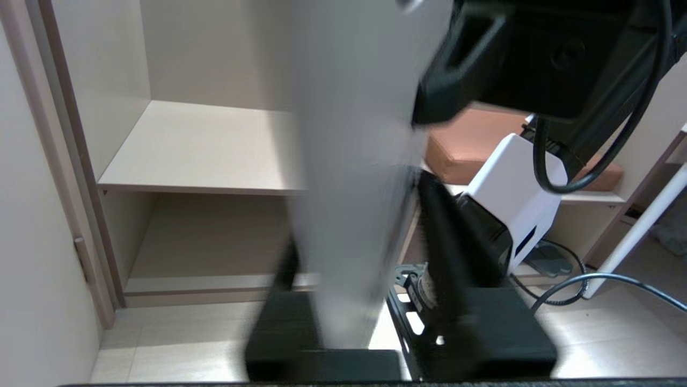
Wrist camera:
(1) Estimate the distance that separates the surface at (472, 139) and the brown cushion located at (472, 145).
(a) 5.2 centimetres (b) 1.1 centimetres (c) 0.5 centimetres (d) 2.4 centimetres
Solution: a
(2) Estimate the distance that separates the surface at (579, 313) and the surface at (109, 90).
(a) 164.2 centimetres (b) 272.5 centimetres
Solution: a
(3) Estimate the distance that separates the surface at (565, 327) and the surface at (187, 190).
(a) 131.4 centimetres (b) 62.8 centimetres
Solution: a
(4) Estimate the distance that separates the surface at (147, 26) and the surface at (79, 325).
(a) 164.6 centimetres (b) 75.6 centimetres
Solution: b
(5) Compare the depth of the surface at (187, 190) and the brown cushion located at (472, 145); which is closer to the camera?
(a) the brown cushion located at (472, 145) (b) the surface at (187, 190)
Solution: b
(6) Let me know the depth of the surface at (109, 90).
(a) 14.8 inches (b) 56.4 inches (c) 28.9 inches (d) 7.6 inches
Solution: c
